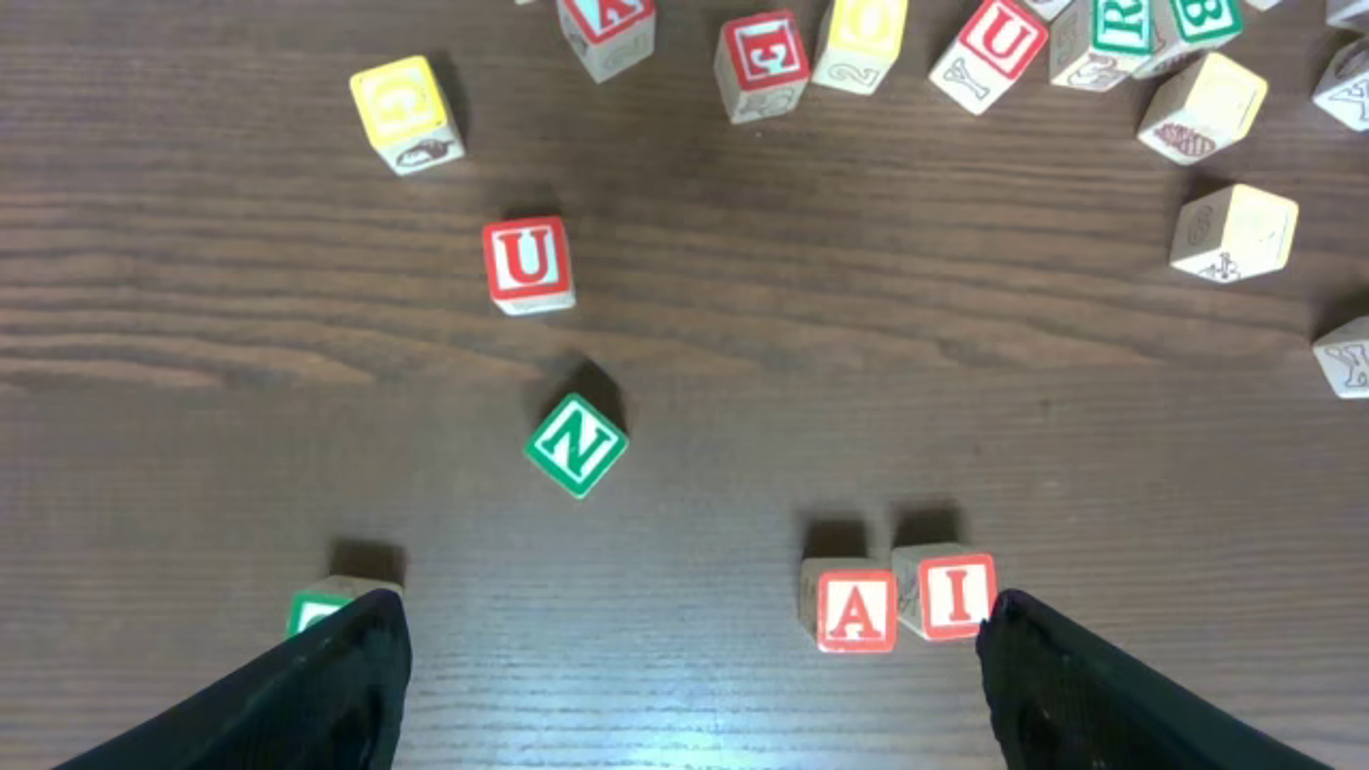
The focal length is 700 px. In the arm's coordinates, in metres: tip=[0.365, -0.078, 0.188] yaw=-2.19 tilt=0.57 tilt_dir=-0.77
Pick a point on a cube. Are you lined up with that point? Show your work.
Cube: pixel (1205, 105)
Where the gripper would land: (639, 514)
Gap right in the image ≈ 0.233 m
Gap up in the image ≈ 0.175 m
Image right, in the arm's axes = (cos(yaw), sin(yaw)) = (cos(-2.19), sin(-2.19)) = (-0.580, -0.814)
Image up, in the arm's axes = (-sin(yaw), cos(yaw)) = (0.814, -0.580)
Move = gap right × image right + gap up × image up = 0.233 × (-0.580, -0.814) + 0.175 × (0.814, -0.580) = (0.007, -0.291) m
Target = tip + move = (0.365, -0.078) + (0.007, -0.291) = (0.372, -0.369) m
Length of the move = √(0.007² + (-0.291)²) = 0.291 m
Lined up (within 0.02 m)? 0.291 ≥ 0.02, so no
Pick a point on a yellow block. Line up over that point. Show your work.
Yellow block: pixel (396, 95)
Where the gripper would land: (639, 514)
Gap right in the image ≈ -0.096 m
Gap up in the image ≈ 0.159 m
Image right, in the arm's axes = (cos(yaw), sin(yaw)) = (cos(-2.19), sin(-2.19)) = (-0.580, -0.814)
Image up, in the arm's axes = (-sin(yaw), cos(yaw)) = (0.814, -0.580)
Move = gap right × image right + gap up × image up = -0.096 × (-0.580, -0.814) + 0.159 × (0.814, -0.580) = (0.185, -0.014) m
Target = tip + move = (0.365, -0.078) + (0.185, -0.014) = (0.550, -0.092) m
Length of the move = √(0.185² + (-0.014)²) = 0.186 m
Lined up before the move (within 0.02 m)? 0.186 ≥ 0.02, so no
